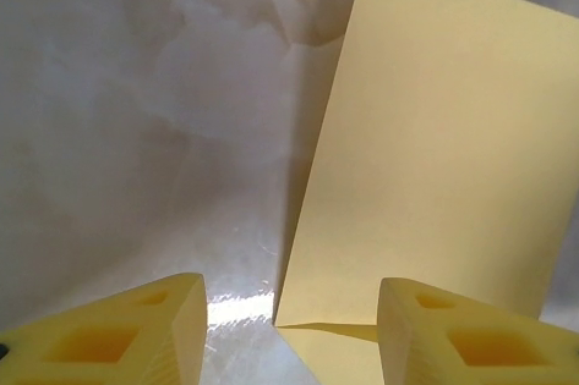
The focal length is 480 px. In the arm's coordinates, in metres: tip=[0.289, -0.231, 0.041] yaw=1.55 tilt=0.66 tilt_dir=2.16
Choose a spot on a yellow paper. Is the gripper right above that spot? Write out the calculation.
Yellow paper: pixel (466, 102)
Spot straight below the gripper: (232, 254)
Offset right in the image: about 0.079 m
Offset up in the image: about 0.036 m
Image right, in the arm's axes = (cos(yaw), sin(yaw)) = (cos(1.55), sin(1.55)) = (0.021, 1.000)
Image up, in the arm's axes = (-sin(yaw), cos(yaw)) = (-1.000, 0.021)
Move = offset right * image right + offset up * image up = 0.079 * (0.021, 1.000) + 0.036 * (-1.000, 0.021) = (-0.034, 0.080) m
Target = tip + move = (0.289, -0.231) + (-0.034, 0.080) = (0.255, -0.151) m
Distance to move = sqrt((-0.034)^2 + 0.080^2) = 0.087 m
Lined up (within 0.02 m)? 0.087 >= 0.02, so no
